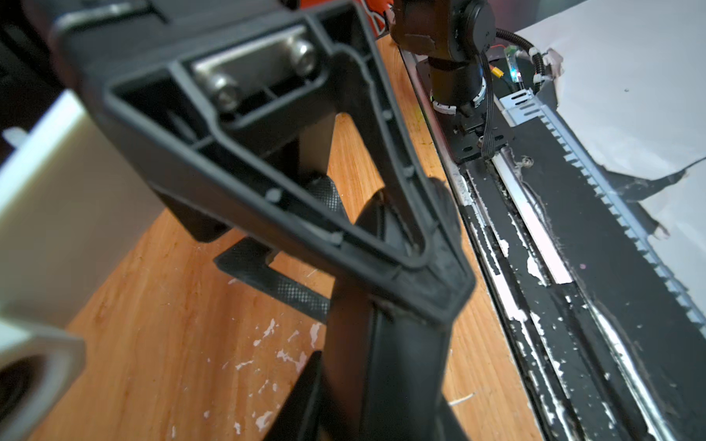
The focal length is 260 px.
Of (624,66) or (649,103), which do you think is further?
(624,66)

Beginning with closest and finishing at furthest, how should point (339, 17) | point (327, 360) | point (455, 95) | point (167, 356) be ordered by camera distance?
1. point (339, 17)
2. point (327, 360)
3. point (455, 95)
4. point (167, 356)

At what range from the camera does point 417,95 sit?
0.390 meters

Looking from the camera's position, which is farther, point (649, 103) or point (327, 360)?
point (649, 103)

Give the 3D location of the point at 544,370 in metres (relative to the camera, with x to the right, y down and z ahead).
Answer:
(0.151, 0.110, 0.203)

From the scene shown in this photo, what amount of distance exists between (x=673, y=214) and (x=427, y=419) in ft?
0.972

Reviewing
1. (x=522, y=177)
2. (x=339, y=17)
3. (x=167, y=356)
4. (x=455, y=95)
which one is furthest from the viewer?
(x=167, y=356)

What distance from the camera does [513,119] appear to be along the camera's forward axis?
30.5 centimetres

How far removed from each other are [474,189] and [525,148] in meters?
0.070

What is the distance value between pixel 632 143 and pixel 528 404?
9.83 inches

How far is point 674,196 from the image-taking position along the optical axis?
21.4 centimetres

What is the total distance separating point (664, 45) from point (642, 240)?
233mm

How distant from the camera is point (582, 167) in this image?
0.253 meters

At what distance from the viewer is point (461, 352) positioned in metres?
0.228

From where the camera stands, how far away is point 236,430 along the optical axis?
0.900 ft

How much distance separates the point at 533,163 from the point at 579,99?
95 millimetres

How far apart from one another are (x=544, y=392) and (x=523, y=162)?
0.202m

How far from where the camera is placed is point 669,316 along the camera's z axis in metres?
0.186

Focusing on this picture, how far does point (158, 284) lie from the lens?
1.379 ft

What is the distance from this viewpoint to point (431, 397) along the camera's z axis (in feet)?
0.207

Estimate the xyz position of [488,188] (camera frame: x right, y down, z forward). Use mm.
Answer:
(150, -33, 283)

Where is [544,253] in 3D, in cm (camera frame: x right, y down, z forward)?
(17.6, 2.8, 23.6)
